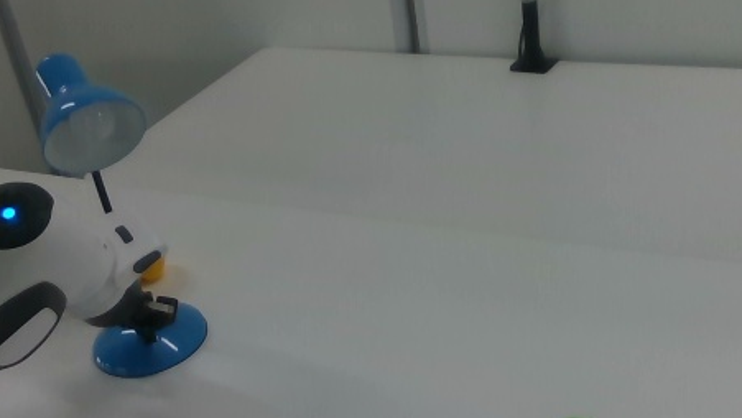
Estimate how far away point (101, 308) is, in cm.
101.2
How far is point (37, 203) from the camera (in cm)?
88.4
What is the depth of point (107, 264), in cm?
98.4
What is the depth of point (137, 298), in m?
1.077
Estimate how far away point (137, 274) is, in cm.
102.7
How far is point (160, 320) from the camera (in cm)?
112.6
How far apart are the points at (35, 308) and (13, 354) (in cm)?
5.3
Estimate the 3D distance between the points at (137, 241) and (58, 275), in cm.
11.7
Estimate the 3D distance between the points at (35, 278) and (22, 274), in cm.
1.6
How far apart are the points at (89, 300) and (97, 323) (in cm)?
8.2
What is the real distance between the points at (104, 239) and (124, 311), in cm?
10.1
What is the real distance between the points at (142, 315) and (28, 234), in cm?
25.4
